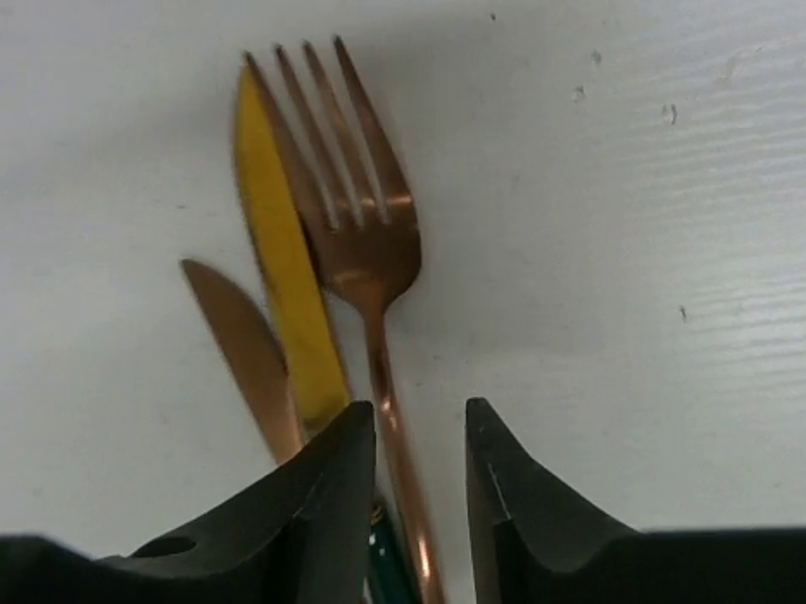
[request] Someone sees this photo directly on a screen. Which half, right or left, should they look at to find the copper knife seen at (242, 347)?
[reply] left
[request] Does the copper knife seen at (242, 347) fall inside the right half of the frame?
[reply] no
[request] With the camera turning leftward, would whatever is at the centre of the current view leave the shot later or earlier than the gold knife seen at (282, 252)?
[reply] earlier
